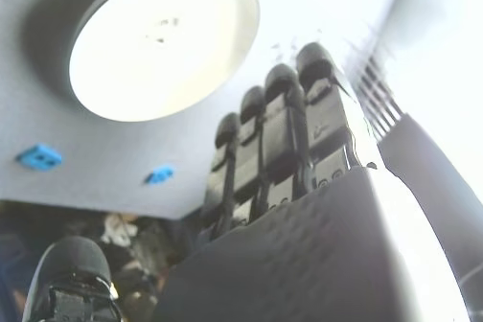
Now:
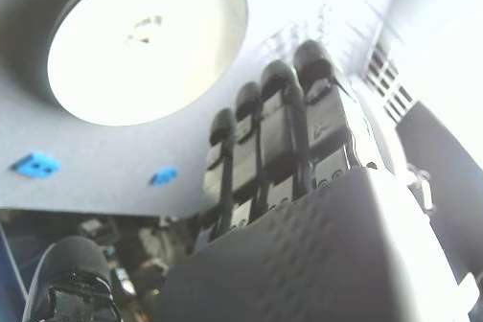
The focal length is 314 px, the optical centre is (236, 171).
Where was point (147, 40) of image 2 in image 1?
[162, 40]
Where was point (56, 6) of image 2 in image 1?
[82, 2]
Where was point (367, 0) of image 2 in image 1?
[366, 15]
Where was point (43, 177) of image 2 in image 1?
[45, 170]
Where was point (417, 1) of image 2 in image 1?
[412, 19]
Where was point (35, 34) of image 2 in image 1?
[59, 28]
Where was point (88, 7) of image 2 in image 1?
[112, 5]
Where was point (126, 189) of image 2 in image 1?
[123, 186]
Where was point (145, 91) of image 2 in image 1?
[154, 89]
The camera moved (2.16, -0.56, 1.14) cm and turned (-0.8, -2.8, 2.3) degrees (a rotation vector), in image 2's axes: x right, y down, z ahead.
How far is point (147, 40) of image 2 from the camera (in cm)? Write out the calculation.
Same point in image 1: (162, 40)
Lens distortion: small
Corrected for the turn = (162, 40) rotated by (0.8, 2.8, -2.3) degrees = (172, 39)
Disparity in x = 172 - 147 = 25 px
Pixels from centre = 172 - 236 = -64 px
Depth = (focal length * move right - pixels from centre * move ahead) / disparity = (314 * 2.16 - (-64) * 1.14) / 25 = (678.24 - (-72.96)) / 25 = 751.2 / 25 = 30.0 cm
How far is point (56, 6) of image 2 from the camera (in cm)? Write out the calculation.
Same point in image 1: (82, 2)
Lens distortion: small
Corrected for the turn = (82, 2) rotated by (0.8, 2.8, -2.3) degrees = (93, 6)
Disparity in x = 93 - 56 = 37 px
Pixels from centre = 93 - 236 = -143 px
Depth = (focal length * move right - pixels from centre * move ahead) / disparity = (314 * 2.16 - (-143) * 1.14) / 37 = (678.24 - (-163.02)) / 37 = 841.26 / 37 = 22.7 cm
